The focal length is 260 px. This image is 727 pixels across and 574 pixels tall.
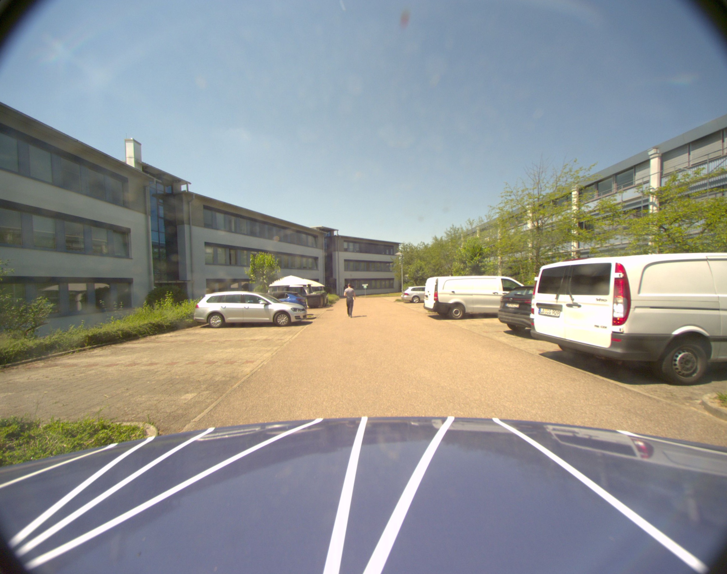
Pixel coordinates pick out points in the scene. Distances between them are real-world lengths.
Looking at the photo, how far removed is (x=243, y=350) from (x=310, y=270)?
96.2 feet

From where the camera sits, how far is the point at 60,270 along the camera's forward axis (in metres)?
12.6

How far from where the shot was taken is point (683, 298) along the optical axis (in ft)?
11.6

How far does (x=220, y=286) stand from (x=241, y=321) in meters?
17.1

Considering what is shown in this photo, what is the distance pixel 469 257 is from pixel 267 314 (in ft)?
32.8

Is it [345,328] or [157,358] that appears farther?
[345,328]

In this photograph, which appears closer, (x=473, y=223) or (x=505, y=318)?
(x=505, y=318)

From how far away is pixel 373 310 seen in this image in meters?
17.2

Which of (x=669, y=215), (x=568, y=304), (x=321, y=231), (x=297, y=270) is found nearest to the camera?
(x=568, y=304)

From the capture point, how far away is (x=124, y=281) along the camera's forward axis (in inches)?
627

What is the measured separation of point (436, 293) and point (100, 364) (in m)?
10.6

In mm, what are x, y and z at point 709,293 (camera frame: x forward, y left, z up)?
(3584, -4832, -50)

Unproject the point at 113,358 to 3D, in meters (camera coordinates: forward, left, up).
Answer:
(6.43, 6.32, -1.72)

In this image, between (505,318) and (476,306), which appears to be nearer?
(505,318)

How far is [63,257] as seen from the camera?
12.8m

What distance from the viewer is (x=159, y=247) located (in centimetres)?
1956

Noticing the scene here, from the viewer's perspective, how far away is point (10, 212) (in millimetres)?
11017

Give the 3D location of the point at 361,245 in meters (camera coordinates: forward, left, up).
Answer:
(44.80, 0.65, 7.68)

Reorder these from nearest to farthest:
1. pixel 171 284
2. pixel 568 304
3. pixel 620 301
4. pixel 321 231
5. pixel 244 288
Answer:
pixel 620 301
pixel 568 304
pixel 171 284
pixel 244 288
pixel 321 231

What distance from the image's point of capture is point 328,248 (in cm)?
4151

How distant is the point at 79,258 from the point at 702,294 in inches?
875

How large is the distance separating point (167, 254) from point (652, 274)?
26.7 metres

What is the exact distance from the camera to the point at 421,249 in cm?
4086
